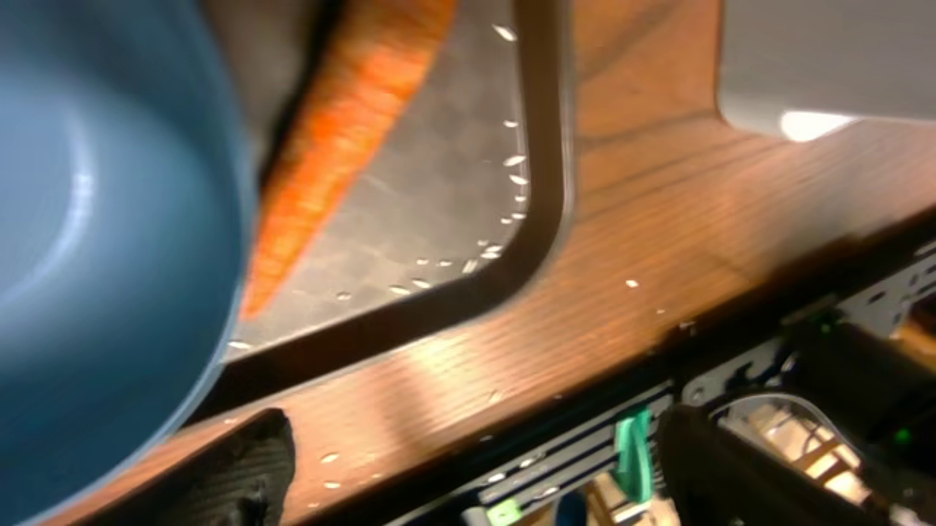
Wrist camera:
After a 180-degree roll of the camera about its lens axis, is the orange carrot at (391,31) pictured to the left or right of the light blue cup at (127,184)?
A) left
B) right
A

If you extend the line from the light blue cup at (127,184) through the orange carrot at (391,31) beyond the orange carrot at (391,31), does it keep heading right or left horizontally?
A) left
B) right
B

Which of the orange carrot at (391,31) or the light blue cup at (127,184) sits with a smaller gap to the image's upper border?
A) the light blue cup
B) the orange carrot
B

